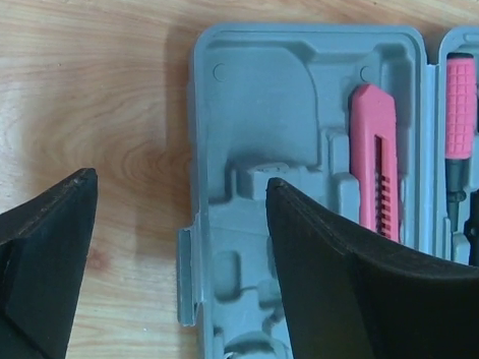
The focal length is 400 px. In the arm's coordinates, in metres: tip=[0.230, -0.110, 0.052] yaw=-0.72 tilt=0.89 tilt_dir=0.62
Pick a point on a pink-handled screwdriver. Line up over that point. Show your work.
Pink-handled screwdriver: at (462, 67)
Going straight down, the gripper lands at: (157, 172)
Error right in the picture: about 0.154 m
Error up in the picture: about 0.055 m
Picture right, in the arm's axes = (cos(yaw), sin(yaw)) = (cos(-0.72), sin(-0.72)) = (0.752, -0.659)
Picture up, in the arm's axes = (-sin(yaw), cos(yaw)) = (0.659, 0.752)
Move = error right * picture right + error up * picture up = 0.154 * (0.752, -0.659) + 0.055 * (0.659, 0.752) = (0.152, -0.060) m
Target = tip + move = (0.230, -0.110) + (0.152, -0.060) = (0.382, -0.170) m
Distance to move = sqrt(0.152^2 + (-0.060)^2) = 0.163 m
Lined up before the move (within 0.02 m)? 0.163 >= 0.02, so no
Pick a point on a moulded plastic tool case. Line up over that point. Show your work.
Moulded plastic tool case: at (272, 87)
Going straight down, the gripper lands at: (157, 172)
Error right in the picture: about 0.055 m
Error up in the picture: about 0.042 m
Picture right, in the arm's axes = (cos(yaw), sin(yaw)) = (cos(-0.72), sin(-0.72)) = (0.752, -0.659)
Picture up, in the arm's axes = (-sin(yaw), cos(yaw)) = (0.659, 0.752)
Move = error right * picture right + error up * picture up = 0.055 * (0.752, -0.659) + 0.042 * (0.659, 0.752) = (0.069, -0.005) m
Target = tip + move = (0.230, -0.110) + (0.069, -0.005) = (0.299, -0.115) m
Distance to move = sqrt(0.069^2 + (-0.005)^2) = 0.069 m
Lined up before the move (within 0.02 m)? 0.069 >= 0.02, so no
